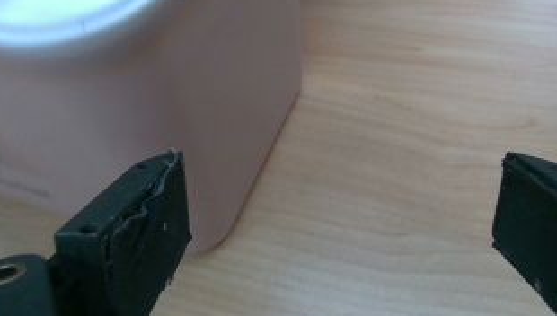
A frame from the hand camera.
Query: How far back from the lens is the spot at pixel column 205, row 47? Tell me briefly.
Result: Roughly 5.5 inches.
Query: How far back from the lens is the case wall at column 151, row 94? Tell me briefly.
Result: Roughly 4.9 inches.
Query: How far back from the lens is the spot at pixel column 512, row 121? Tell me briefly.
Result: Roughly 8.8 inches.
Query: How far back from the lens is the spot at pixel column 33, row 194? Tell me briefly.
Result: Roughly 7.5 inches.
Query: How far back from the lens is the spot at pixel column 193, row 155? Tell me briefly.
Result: Roughly 6.0 inches.
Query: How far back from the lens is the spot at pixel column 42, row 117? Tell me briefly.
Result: Roughly 5.2 inches.
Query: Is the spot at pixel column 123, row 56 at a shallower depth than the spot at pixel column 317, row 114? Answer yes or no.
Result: yes
